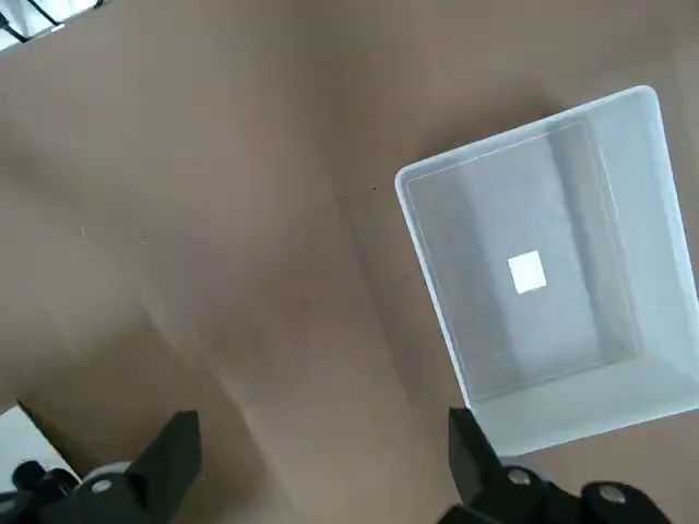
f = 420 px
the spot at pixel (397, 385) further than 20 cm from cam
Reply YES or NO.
YES
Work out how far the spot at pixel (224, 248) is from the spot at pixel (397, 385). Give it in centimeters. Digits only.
27.7
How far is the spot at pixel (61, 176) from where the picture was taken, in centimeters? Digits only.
51.4
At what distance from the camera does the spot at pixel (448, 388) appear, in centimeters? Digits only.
53.6
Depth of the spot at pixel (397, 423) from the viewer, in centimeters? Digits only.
55.0
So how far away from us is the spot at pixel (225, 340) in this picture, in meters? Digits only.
0.543
